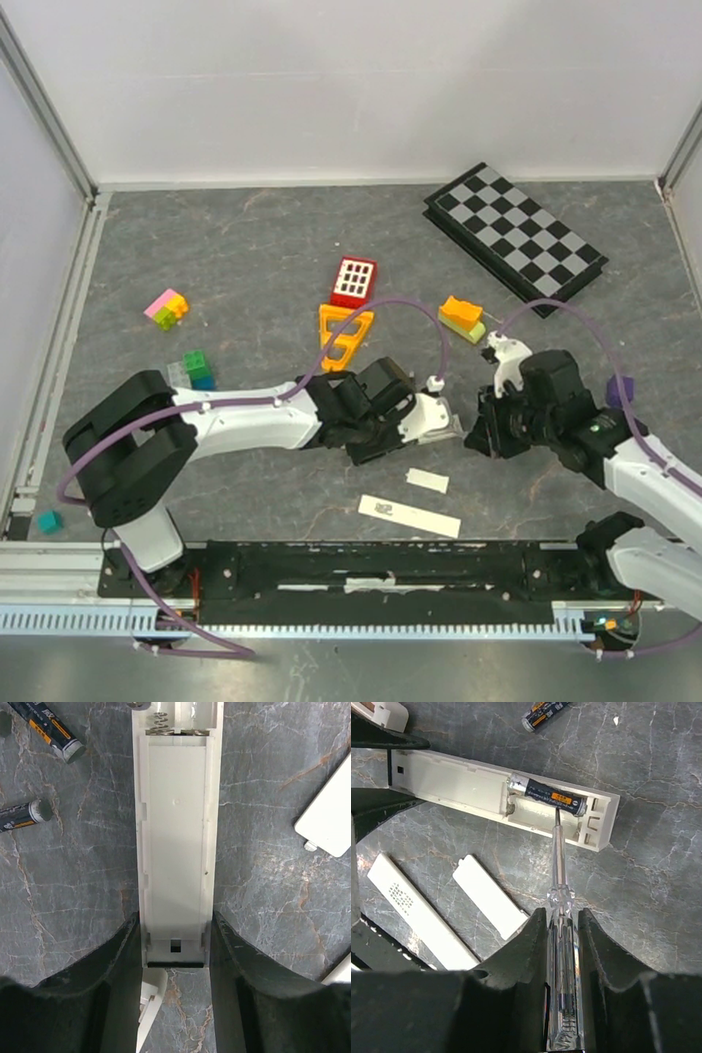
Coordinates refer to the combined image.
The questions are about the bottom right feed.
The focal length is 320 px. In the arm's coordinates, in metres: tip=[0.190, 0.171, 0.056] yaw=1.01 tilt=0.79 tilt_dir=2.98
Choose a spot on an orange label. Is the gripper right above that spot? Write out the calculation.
Orange label: pixel (561, 798)
Going straight down, the gripper lands at: (593, 892)
Offset right in the picture ~ -0.011 m
Offset up in the picture ~ 0.055 m
Picture right, in the arm's axes = (cos(yaw), sin(yaw)) = (cos(1.01), sin(1.01)) = (0.532, 0.847)
Picture up, in the arm's axes = (-sin(yaw), cos(yaw)) = (-0.847, 0.532)
Move = offset right * picture right + offset up * picture up = -0.011 * (0.532, 0.847) + 0.055 * (-0.847, 0.532) = (-0.052, 0.020) m
Goal = tip + move = (0.190, 0.171) + (-0.052, 0.020) = (0.138, 0.191) m
Length of the move = sqrt((-0.052)**2 + 0.020**2) = 0.056 m
Lined up (within 0.02 m)? 0.056 >= 0.02, so no
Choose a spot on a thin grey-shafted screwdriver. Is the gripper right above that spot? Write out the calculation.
Thin grey-shafted screwdriver: pixel (558, 841)
Going straight down, the gripper lands at: (593, 892)
Offset right in the picture ~ -0.005 m
Offset up in the picture ~ 0.033 m
Picture right, in the arm's axes = (cos(yaw), sin(yaw)) = (cos(1.01), sin(1.01)) = (0.532, 0.847)
Picture up, in the arm's axes = (-sin(yaw), cos(yaw)) = (-0.847, 0.532)
Move = offset right * picture right + offset up * picture up = -0.005 * (0.532, 0.847) + 0.033 * (-0.847, 0.532) = (-0.031, 0.013) m
Goal = tip + move = (0.190, 0.171) + (-0.031, 0.013) = (0.159, 0.184) m
Length of the move = sqrt((-0.031)**2 + 0.013**2) = 0.034 m
Lined up (within 0.02 m)? 0.034 >= 0.02, so no
